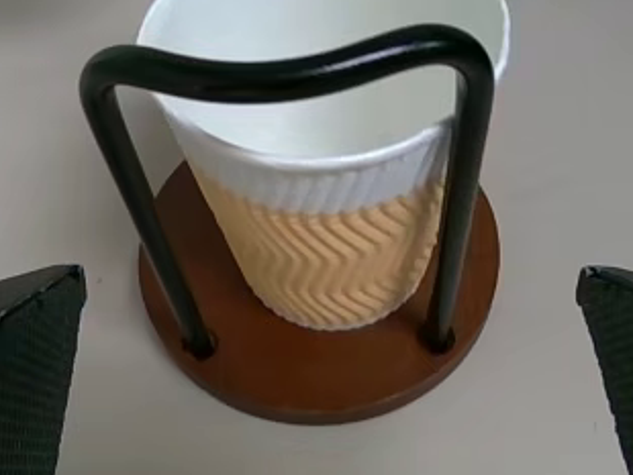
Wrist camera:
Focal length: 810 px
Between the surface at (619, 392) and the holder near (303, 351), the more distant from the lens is the holder near (303, 351).
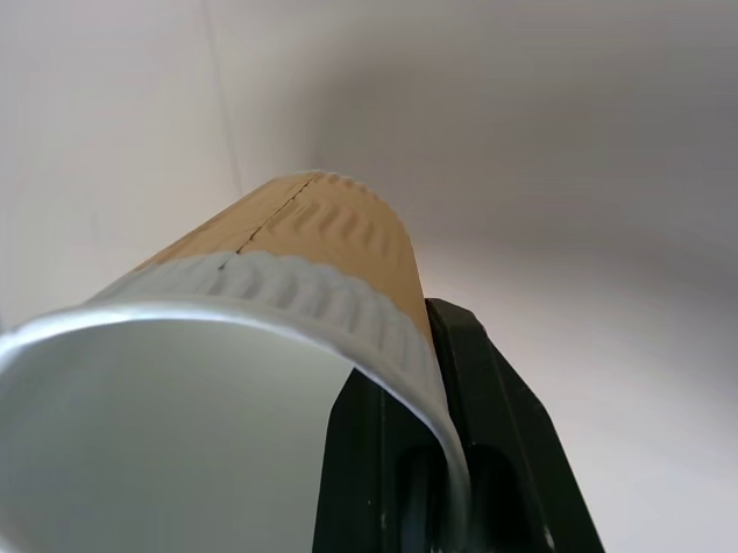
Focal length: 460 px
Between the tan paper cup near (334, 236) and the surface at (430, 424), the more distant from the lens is the tan paper cup near (334, 236).
